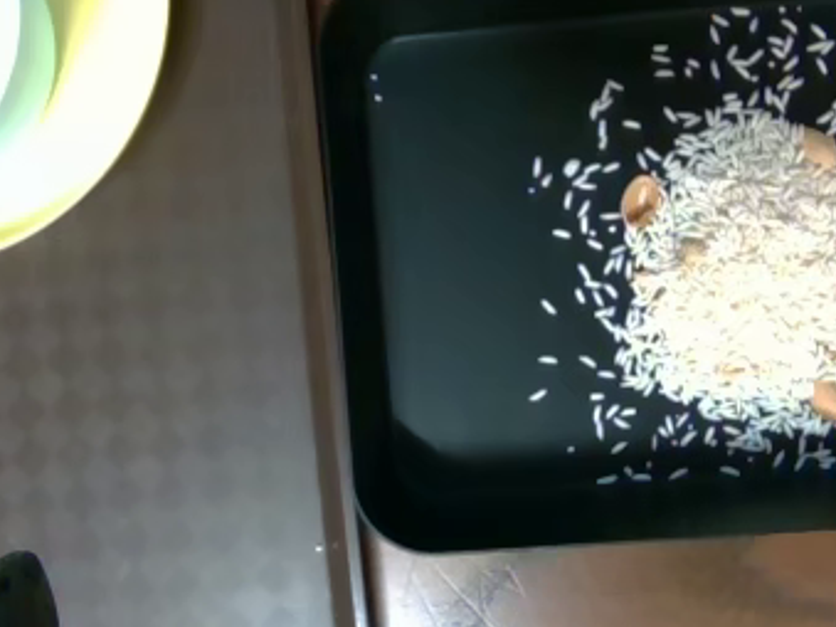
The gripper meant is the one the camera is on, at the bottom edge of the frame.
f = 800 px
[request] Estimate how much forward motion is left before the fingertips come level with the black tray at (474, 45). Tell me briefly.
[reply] 231 mm along the approach axis.
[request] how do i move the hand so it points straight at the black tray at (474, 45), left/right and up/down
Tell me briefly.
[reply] 14 mm to the right and 44 mm up, roughly.
